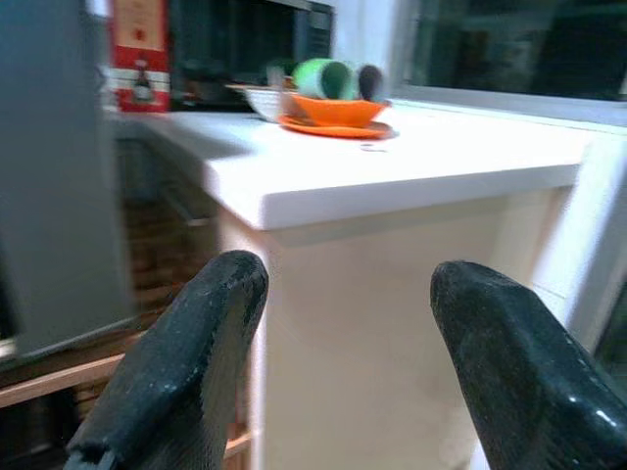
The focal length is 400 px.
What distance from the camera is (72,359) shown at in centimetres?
32.4

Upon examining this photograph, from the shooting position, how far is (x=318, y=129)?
0.673m

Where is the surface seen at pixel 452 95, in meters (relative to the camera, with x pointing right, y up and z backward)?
(0.310, 0.325, -0.914)

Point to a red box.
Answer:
[139,55]

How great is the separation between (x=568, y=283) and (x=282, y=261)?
0.568 metres

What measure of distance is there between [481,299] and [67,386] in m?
0.350

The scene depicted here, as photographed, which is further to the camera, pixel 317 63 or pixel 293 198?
pixel 317 63

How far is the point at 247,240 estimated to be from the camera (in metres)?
0.391

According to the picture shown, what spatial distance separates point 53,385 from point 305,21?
3.369 ft

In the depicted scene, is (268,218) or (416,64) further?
(416,64)

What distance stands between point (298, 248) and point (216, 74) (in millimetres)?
736

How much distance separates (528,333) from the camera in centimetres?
6.3

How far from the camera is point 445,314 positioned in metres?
0.094

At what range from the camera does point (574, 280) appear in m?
0.682

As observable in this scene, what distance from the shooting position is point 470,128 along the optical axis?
0.766 m

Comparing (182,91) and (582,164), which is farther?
(182,91)

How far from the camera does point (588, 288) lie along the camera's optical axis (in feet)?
2.180

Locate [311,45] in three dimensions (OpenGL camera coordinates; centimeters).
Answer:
(-2.0, 52.4, -108.7)
